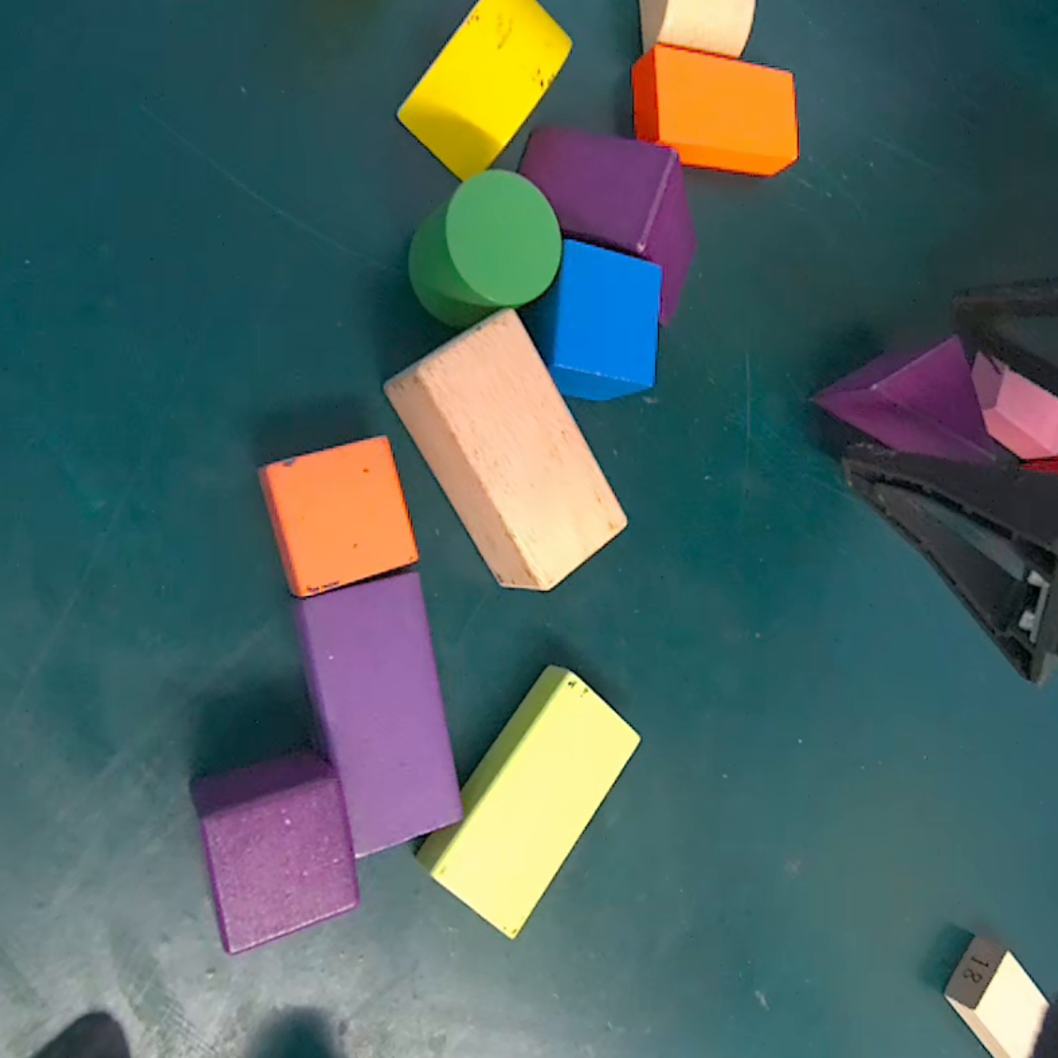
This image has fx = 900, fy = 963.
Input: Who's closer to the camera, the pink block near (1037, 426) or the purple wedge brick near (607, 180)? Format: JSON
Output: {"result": "purple wedge brick"}
